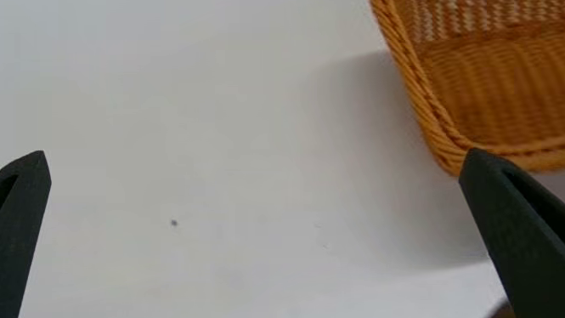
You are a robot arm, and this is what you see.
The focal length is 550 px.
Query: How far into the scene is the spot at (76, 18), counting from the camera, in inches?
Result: 21.9in
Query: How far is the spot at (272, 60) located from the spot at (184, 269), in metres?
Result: 0.216m
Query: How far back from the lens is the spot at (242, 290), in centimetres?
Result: 38.6cm
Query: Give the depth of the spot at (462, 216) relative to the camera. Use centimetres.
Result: 41.6cm
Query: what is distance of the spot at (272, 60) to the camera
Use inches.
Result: 20.2in
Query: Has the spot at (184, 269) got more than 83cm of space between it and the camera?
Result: no
